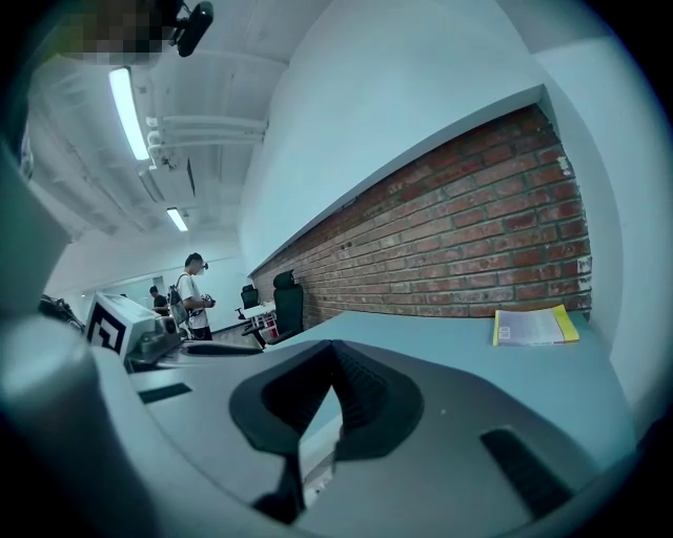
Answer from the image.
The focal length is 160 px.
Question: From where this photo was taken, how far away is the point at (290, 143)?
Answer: I'd estimate 104.8 cm.

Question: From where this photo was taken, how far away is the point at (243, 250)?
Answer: I'd estimate 374.7 cm.

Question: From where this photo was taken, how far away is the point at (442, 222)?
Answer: I'd estimate 54.5 cm.

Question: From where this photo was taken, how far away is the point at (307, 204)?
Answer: I'd estimate 101.6 cm.

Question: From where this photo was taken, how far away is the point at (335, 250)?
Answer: I'd estimate 109.2 cm.

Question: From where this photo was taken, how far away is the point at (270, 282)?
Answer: I'd estimate 265.1 cm.

